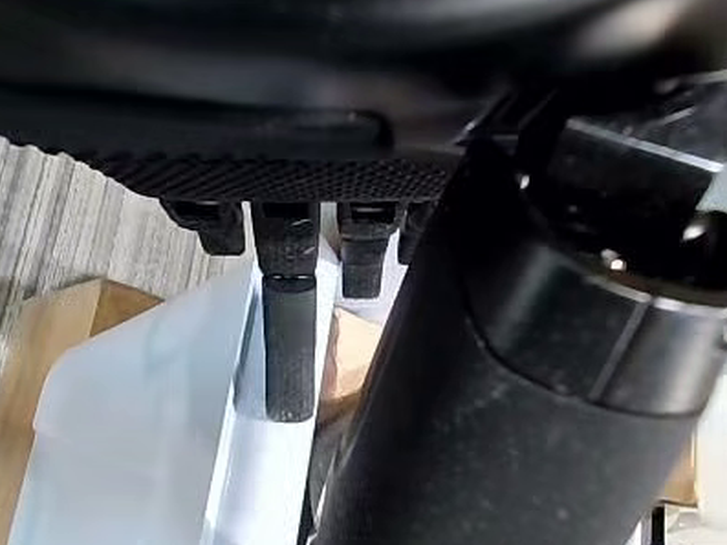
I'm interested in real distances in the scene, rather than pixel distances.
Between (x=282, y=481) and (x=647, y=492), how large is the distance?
14.2 centimetres

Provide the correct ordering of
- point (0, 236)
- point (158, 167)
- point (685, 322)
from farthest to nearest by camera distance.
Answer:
1. point (0, 236)
2. point (158, 167)
3. point (685, 322)

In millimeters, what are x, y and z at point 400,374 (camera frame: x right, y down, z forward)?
(5, 14, 75)

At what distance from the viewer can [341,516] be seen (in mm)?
85

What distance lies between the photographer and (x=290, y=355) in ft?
0.601

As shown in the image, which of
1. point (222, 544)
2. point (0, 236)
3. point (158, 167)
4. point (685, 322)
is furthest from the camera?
point (0, 236)

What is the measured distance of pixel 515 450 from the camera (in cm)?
6.7

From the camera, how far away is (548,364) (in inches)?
2.47

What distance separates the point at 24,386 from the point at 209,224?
17.92 inches

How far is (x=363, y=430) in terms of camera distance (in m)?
0.081

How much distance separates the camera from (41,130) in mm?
64

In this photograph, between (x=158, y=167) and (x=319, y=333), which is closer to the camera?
(x=158, y=167)

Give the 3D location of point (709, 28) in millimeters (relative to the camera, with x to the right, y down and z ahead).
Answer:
(31, -22, 53)

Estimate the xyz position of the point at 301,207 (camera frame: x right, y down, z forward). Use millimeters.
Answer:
(-16, -16, 141)

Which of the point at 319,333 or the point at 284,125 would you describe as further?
the point at 319,333

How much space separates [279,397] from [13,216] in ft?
1.559

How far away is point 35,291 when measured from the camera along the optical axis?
536 millimetres

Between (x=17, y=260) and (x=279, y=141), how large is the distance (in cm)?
56.6

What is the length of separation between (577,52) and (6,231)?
0.596m

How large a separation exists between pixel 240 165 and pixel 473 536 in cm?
6.2

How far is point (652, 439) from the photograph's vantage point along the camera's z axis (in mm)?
65

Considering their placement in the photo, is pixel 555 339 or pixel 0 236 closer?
pixel 555 339

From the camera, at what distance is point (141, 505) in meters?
0.215
